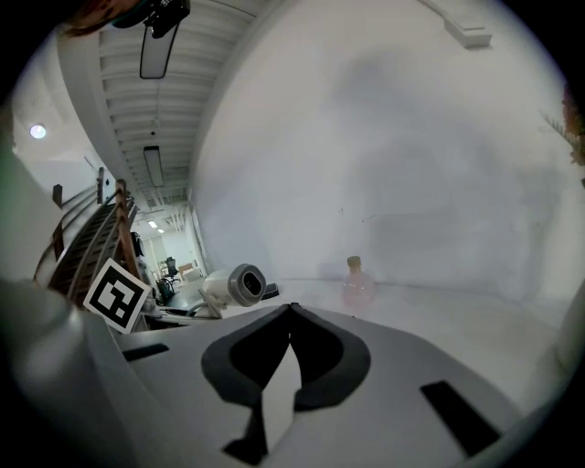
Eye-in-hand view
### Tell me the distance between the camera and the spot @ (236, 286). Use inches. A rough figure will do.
8 inches

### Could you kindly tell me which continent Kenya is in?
Kenya is in Africa.

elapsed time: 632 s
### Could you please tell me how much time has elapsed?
632 seconds

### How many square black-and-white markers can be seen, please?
Just one

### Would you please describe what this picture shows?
A fisheye view from a gripper shows a white surface against a pale wall, with a small pinkish flask, a white and grey cylindrical object, a square black-and-white marker and a staircase in the background.

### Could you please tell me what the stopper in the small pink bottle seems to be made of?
The stopper seems to be made of cork.

